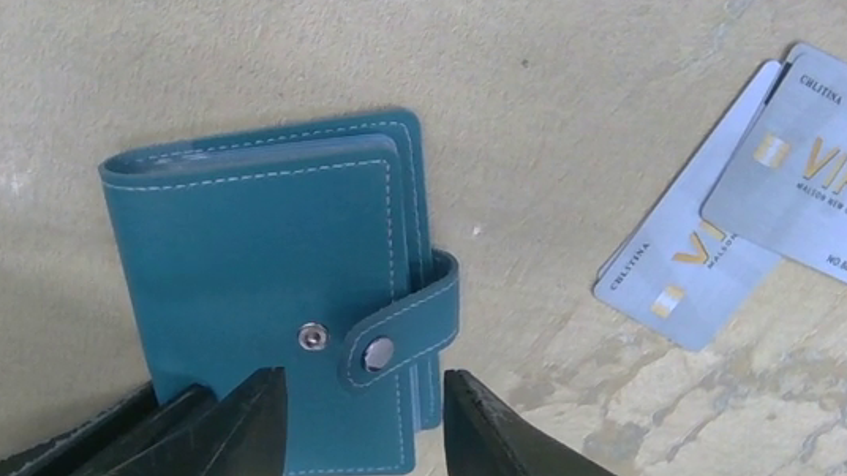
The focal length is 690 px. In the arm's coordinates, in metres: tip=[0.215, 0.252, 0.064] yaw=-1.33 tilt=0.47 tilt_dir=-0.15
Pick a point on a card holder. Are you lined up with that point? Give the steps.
Card holder: pixel (289, 275)
Spot straight below the gripper: (339, 313)
Error right in the picture ≈ -0.013 m
Error up in the picture ≈ 0.011 m
Picture right, in the arm's axes = (cos(yaw), sin(yaw)) = (cos(-1.33), sin(-1.33)) = (0.238, -0.971)
Picture up, in the arm's axes = (-sin(yaw), cos(yaw)) = (0.971, 0.238)
Move = error right × picture right + error up × picture up = -0.013 × (0.238, -0.971) + 0.011 × (0.971, 0.238) = (0.008, 0.015) m
Target = tip + move = (0.215, 0.252) + (0.008, 0.015) = (0.223, 0.267) m
Distance to move = √(0.008² + 0.015²) = 0.017 m
Lined up (within 0.02 m)? 0.017 < 0.02, so yes
